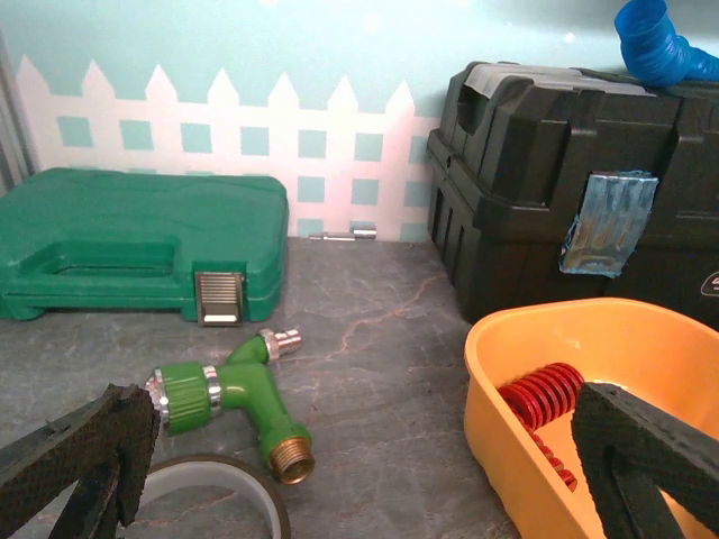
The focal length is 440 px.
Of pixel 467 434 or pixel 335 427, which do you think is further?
pixel 335 427

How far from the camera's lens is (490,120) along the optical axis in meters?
0.310

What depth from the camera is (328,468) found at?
0.239 meters

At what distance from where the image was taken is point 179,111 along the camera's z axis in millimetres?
448

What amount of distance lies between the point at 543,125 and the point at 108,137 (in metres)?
0.426

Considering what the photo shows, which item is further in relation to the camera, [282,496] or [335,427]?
[335,427]

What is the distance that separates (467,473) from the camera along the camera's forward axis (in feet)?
0.790

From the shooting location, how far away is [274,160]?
478 mm

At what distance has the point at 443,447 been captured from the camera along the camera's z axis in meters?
0.255

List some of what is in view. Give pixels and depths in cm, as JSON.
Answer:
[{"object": "red springs", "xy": [545, 396], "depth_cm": 25.7}, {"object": "tape roll", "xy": [225, 463], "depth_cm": 22.6}, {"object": "orange tray", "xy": [494, 448], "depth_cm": 20.6}]

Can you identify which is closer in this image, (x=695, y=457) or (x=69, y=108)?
(x=695, y=457)

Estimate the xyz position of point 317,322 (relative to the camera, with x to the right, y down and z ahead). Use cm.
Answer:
(-3.9, 3.9, 35.1)

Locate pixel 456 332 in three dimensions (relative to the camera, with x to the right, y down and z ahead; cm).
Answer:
(7.2, 4.7, 35.1)

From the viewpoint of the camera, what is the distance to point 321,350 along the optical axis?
1.056 ft

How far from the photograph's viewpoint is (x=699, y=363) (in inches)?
10.42

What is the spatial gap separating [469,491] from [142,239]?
291 mm

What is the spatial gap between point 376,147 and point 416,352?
0.820 ft

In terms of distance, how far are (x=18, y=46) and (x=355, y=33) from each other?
320 mm
